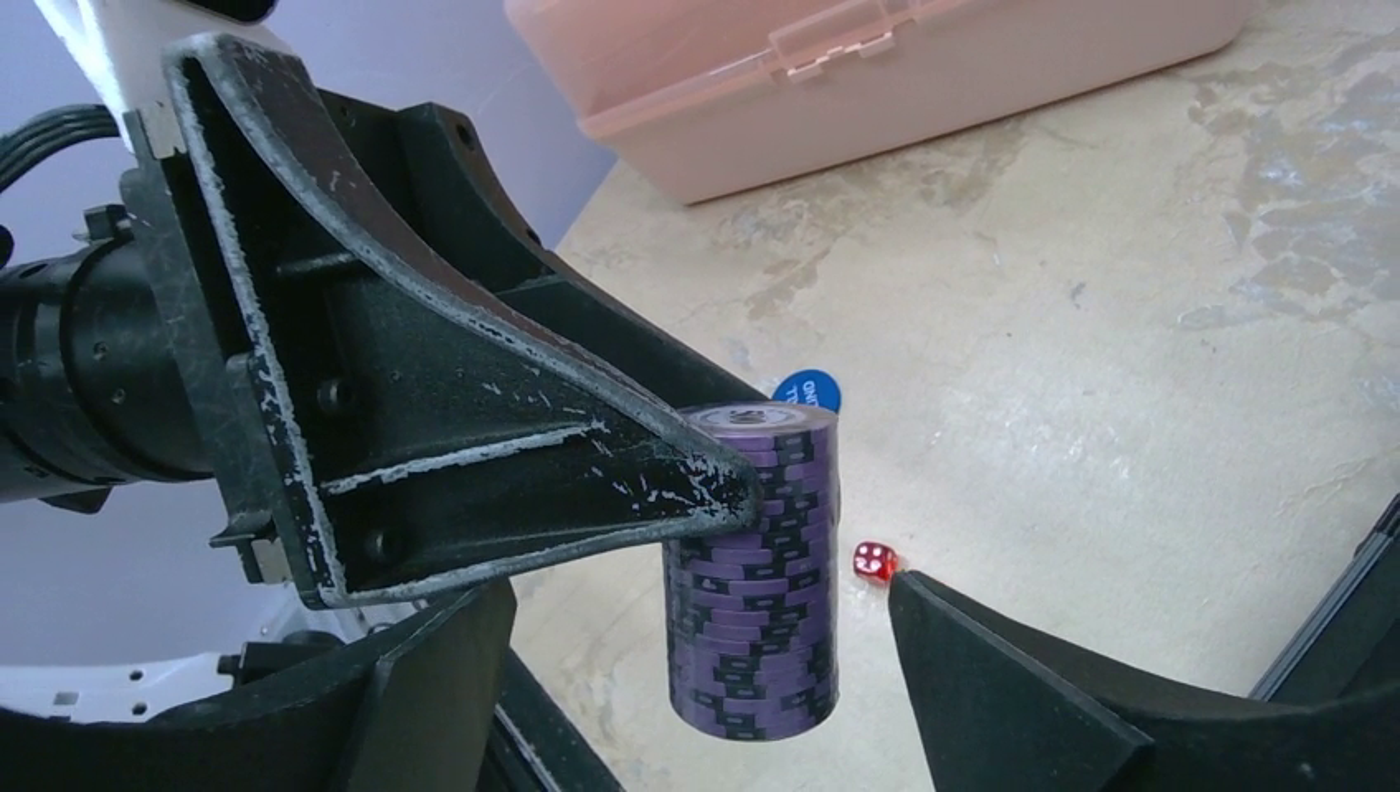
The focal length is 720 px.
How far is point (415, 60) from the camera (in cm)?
59.3
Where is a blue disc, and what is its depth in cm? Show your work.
Location: (819, 386)
Edges: (782, 382), (839, 393)
Apparent size = sqrt((839 - 782)**2 + (393 - 382)**2) = 58 px
Physical size ~ 3.9 cm
Depth = focal length * physical size / apparent size = 720 * 3.9 / 58 = 48.4 cm
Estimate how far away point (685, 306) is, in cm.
56.3
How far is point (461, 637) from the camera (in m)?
0.112
